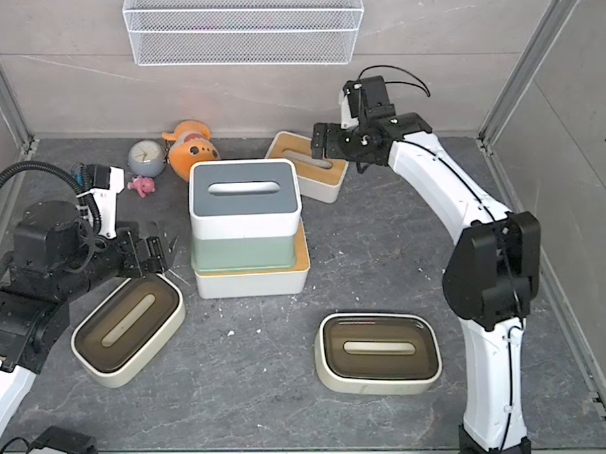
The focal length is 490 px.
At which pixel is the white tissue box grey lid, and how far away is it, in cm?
(247, 196), 79.9 cm
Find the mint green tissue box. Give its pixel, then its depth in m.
(211, 254), 0.860 m
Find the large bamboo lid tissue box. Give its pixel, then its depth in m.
(255, 282), 0.913 m
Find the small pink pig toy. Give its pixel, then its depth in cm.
(144, 186), 110.1 cm
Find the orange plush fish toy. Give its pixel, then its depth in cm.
(190, 143), 108.2 cm
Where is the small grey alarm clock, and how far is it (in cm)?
(146, 157), 113.3 cm
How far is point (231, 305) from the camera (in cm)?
94.8
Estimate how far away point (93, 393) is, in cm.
84.1
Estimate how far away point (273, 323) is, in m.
0.921
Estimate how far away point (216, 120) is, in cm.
122.8
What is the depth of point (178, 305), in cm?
87.1
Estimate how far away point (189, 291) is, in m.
0.963
